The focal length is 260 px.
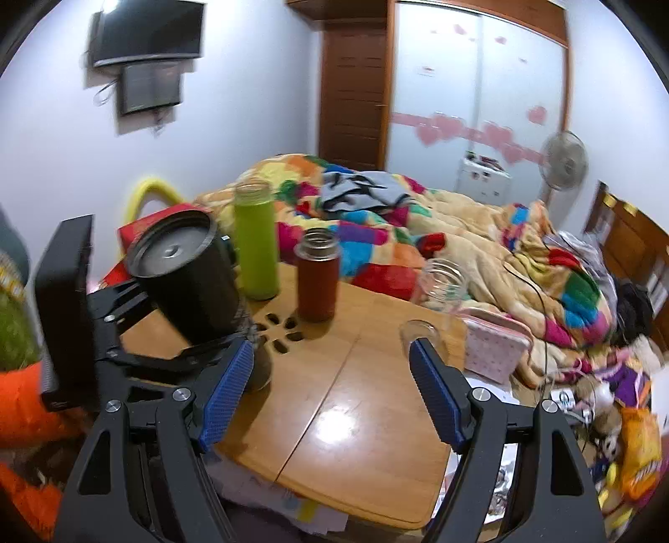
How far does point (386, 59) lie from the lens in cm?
191.1

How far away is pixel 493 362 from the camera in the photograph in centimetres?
45.4

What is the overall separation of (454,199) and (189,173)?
1.570 meters

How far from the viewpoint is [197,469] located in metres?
0.044

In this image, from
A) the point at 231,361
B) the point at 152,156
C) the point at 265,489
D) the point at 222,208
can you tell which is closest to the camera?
the point at 231,361

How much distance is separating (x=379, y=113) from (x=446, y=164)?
3.324 ft

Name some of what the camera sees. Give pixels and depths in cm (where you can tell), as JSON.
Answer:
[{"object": "rust-red steel-necked flask", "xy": [317, 275], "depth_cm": 32.8}, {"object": "patchwork quilt", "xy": [376, 233], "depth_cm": 67.2}, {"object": "clear glass jar", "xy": [443, 287]}, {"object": "lime-green cylindrical bottle", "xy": [256, 247], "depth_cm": 35.3}]

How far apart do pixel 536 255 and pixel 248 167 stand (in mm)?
2079

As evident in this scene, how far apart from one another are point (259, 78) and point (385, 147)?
124.1cm

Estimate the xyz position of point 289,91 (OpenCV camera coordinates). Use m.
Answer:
(-0.383, -1.843, 2.065)

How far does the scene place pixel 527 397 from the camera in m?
0.429

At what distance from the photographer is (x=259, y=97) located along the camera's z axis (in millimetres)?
1743

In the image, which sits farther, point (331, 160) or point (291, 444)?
point (331, 160)

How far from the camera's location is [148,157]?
1081mm

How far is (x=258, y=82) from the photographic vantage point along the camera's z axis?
1636 millimetres

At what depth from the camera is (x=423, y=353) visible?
0.332 ft

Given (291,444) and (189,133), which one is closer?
(291,444)

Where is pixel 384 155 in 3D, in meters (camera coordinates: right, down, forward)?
(0.487, -1.051, 2.025)
